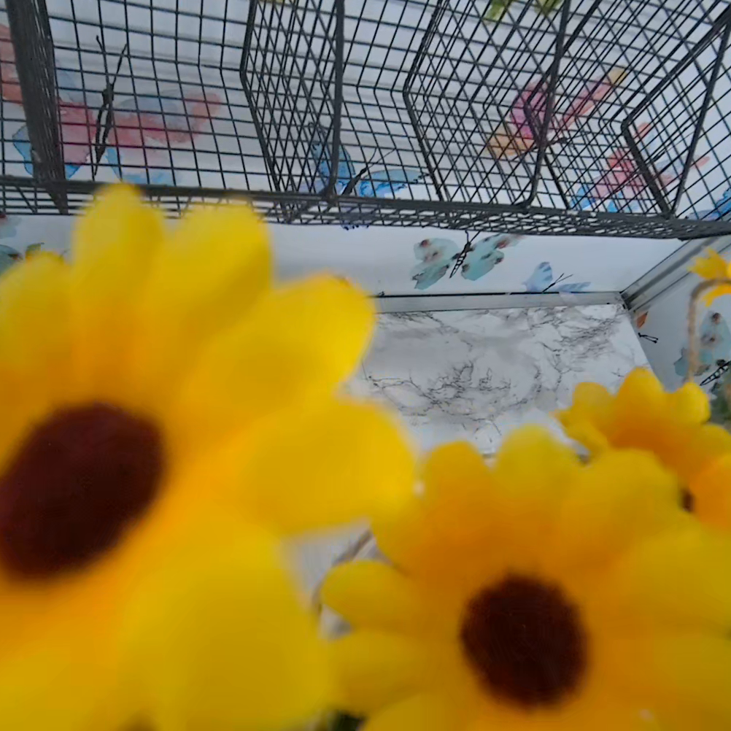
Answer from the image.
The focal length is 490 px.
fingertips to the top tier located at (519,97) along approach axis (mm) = 398
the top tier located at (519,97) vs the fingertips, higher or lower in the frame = higher
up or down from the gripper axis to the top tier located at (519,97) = up
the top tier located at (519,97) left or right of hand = right
